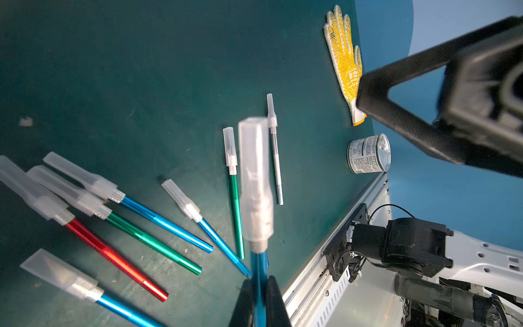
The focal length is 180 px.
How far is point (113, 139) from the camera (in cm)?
14.2
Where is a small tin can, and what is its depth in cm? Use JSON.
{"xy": [369, 150], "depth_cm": 37.1}
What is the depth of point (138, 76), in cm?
15.2
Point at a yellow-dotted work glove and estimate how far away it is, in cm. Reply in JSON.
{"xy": [336, 29], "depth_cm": 36.0}
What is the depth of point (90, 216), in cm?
13.2
